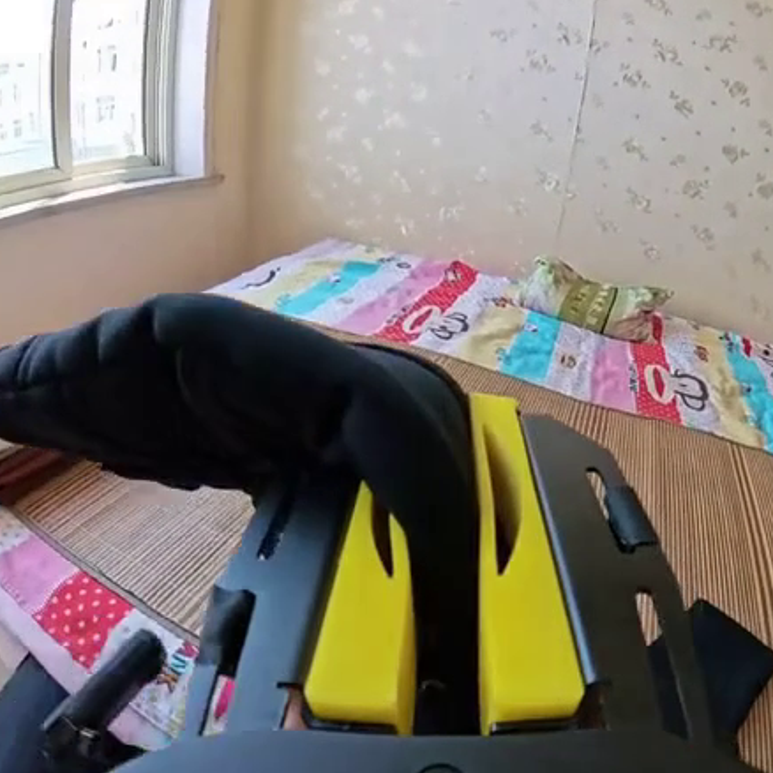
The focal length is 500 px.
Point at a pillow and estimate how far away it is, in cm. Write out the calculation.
Pixel: (555, 288)
Endpoints: (525, 282), (652, 317)
Apparent size = √((652 − 525)² + (317 − 282)²) = 132 px
Real size ≈ 51.8 cm
Depth = focal length × real size ÷ apparent size = 500 × 51.8 ÷ 132 = 196.2 cm
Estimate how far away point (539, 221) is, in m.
2.06
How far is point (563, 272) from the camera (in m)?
1.89
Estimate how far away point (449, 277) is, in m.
2.09
